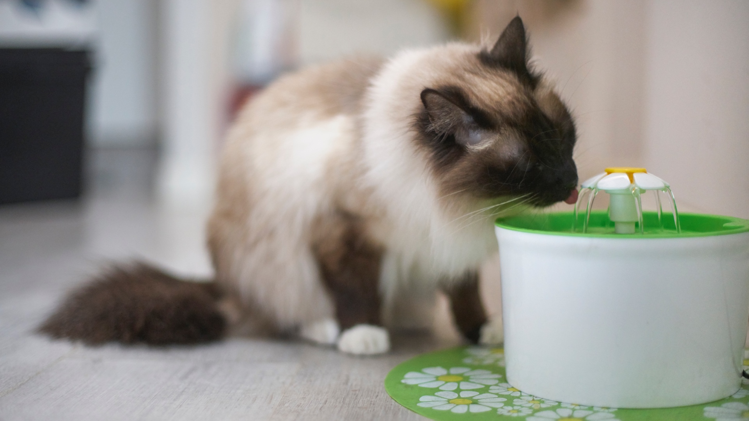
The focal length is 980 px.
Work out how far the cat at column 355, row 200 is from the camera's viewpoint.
33.9 inches
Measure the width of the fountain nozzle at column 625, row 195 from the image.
2.8 inches
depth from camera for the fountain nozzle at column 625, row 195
29.6 inches
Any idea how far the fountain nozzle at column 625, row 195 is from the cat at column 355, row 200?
9.3 inches
